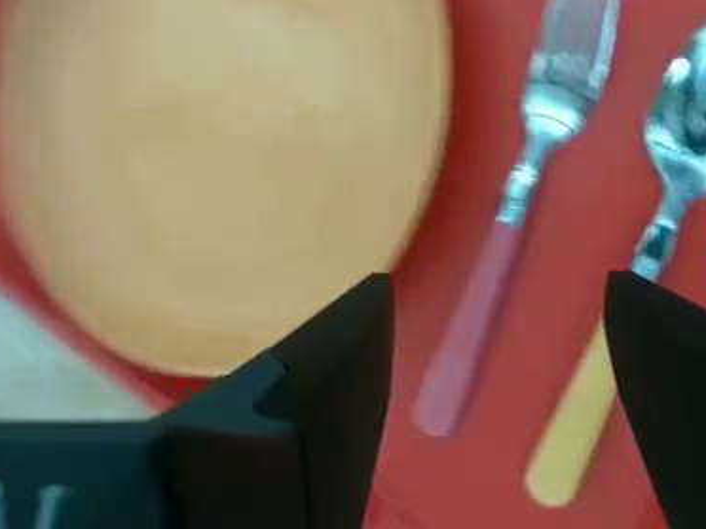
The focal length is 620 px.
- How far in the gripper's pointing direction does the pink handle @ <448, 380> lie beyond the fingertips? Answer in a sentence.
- Counting only the direction the gripper points, the pink handle @ <448, 380> is ahead of the jaw tips by 10.8 centimetres.
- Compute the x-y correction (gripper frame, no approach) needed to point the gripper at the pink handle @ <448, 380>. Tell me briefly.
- Shift 0.6 centimetres left and 10.1 centimetres down.
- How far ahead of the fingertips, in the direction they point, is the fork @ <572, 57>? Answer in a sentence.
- Depth-wise, along the approach, the fork @ <572, 57> lies in front of the fingers by 12.2 centimetres.
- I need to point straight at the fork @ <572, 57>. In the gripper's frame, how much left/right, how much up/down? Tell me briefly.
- Move 3.7 centimetres right and 2.4 centimetres up.
